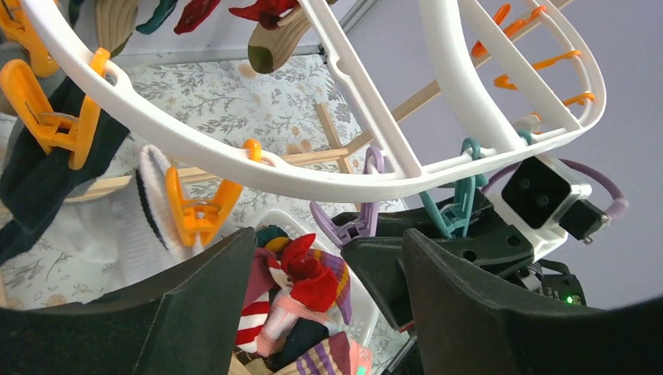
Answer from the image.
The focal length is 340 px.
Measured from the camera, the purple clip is 19 centimeters away.
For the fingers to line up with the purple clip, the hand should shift 2 centimeters right.
